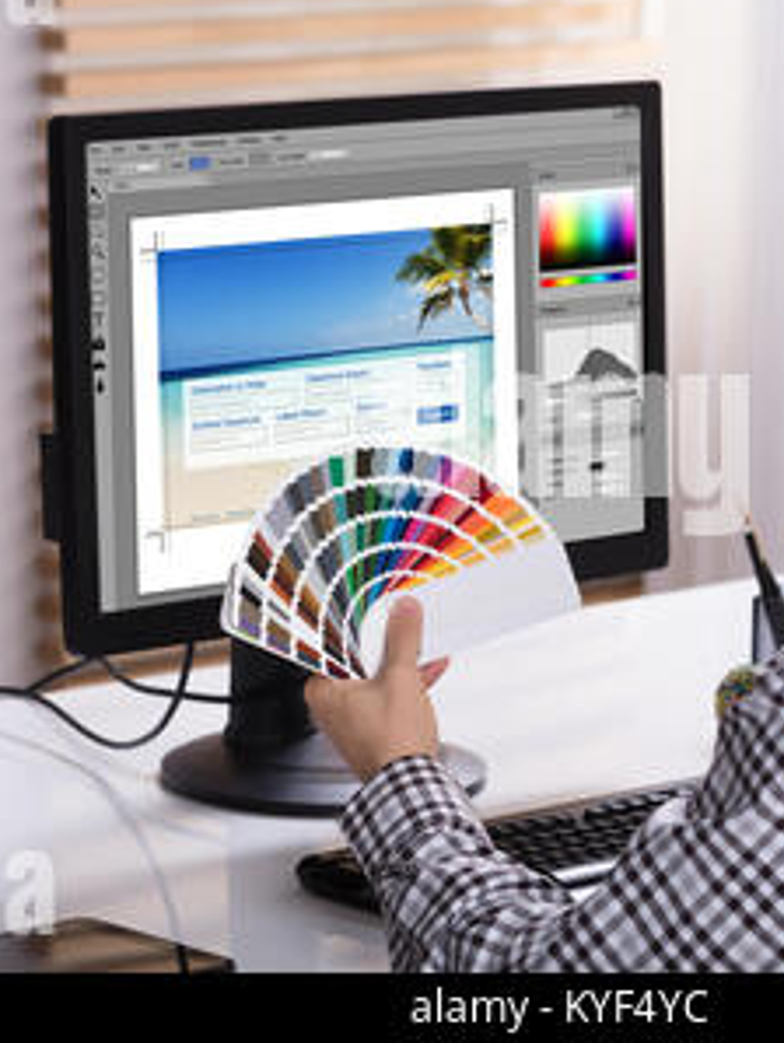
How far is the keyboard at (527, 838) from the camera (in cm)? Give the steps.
Edge pixels: (297, 866), (690, 786)
Actual size ≈ 25.1 cm
Size in pixels = √((690 - 297)² + (866 - 786)²) = 401 px
Focal length ≈ 4070 px
Depth = focal length · actual size / size in pixels = 4070 · 25.1 / 401 = 254.8 cm
